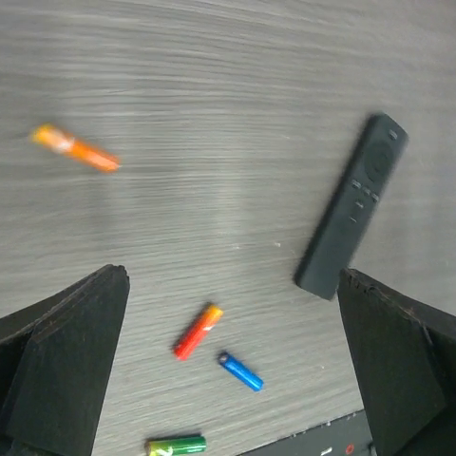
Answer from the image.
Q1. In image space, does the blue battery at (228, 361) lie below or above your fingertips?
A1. Below

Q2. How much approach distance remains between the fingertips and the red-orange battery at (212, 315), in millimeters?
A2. 37 millimeters

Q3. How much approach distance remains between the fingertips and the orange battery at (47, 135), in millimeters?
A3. 80 millimeters

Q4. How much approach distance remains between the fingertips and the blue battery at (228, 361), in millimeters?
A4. 18 millimeters

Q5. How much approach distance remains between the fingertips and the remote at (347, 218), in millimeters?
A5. 111 millimeters

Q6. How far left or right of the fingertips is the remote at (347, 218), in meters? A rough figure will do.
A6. 0.09 meters to the right

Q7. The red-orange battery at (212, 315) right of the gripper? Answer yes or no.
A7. No

